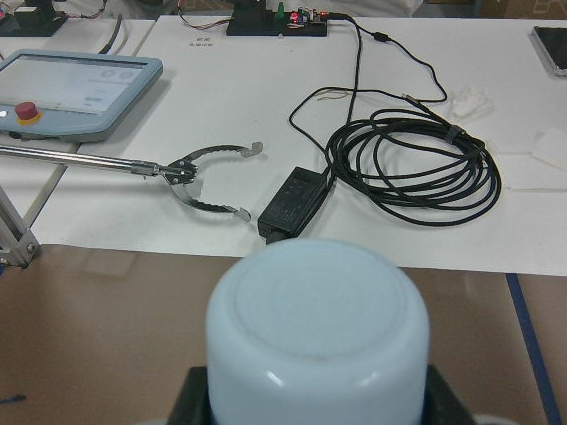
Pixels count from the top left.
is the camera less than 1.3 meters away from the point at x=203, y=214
Yes.
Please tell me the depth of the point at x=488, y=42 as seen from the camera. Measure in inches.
34.1 inches.
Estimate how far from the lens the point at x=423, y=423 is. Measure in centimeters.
14.0 centimeters.
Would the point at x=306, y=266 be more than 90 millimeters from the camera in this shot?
Yes.
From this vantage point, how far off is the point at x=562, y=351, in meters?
0.372 meters.
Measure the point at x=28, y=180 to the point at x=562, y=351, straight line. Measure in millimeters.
656 millimeters.
